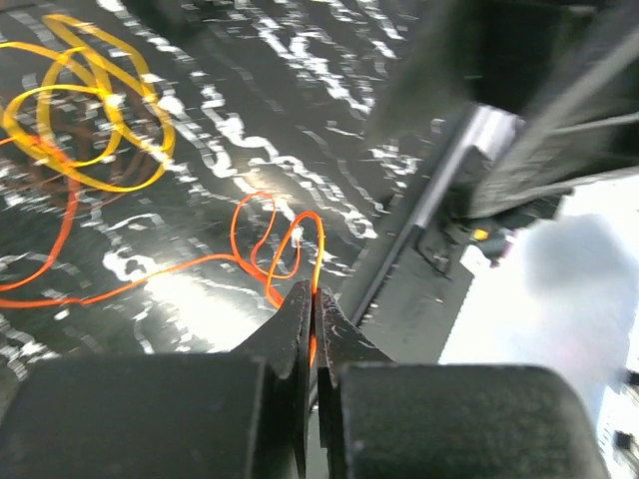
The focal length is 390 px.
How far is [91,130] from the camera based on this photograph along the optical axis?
1.101 ft

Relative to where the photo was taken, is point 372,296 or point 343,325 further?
point 372,296

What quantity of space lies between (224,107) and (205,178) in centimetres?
8.0

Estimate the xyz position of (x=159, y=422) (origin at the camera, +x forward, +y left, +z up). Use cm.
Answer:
(3.1, 1.3, -1.4)

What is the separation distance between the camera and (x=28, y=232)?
0.998 feet

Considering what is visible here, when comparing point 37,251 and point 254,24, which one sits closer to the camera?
point 37,251

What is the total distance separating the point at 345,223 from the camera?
44.7cm

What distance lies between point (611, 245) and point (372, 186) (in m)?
0.529

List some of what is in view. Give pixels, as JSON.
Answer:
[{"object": "red-orange cable", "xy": [317, 261]}]

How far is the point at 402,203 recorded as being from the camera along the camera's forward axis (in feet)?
1.617

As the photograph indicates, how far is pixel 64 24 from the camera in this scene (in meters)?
0.338

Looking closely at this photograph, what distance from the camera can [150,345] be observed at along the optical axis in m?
0.333

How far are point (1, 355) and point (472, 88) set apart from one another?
36.8 centimetres

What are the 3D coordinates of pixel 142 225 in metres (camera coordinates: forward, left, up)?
(0.344, 0.159, 0.016)

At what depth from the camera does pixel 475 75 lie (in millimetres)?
201

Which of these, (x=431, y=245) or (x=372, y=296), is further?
(x=431, y=245)

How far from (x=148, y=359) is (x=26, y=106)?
1.248ft

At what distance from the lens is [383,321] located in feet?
1.471
